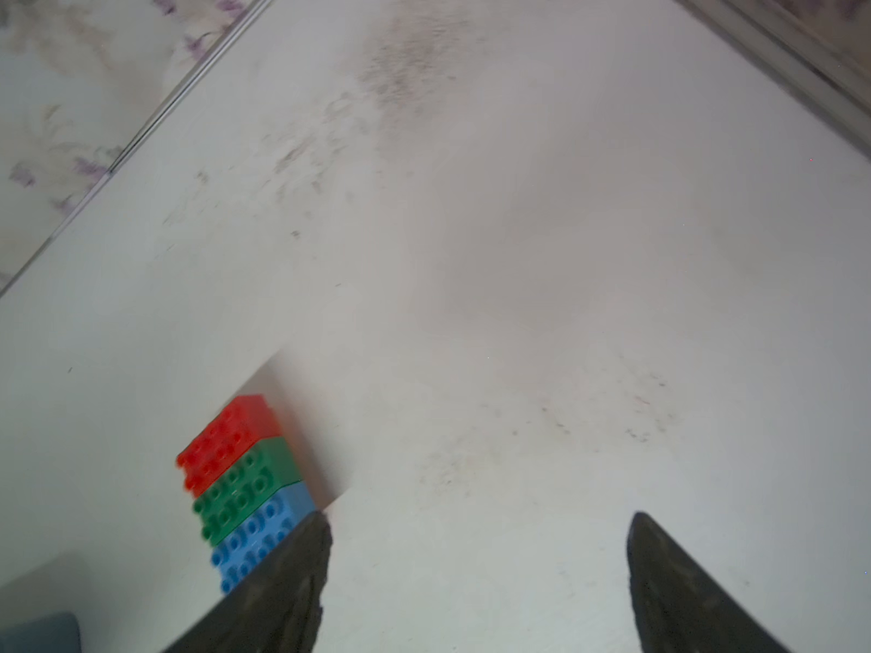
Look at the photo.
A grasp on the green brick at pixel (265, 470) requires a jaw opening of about 3.1cm.
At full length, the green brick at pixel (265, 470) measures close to 7.0cm.
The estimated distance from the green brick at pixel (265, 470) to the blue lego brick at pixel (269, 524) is 2.9cm.
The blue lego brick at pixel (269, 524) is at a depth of 21.7cm.
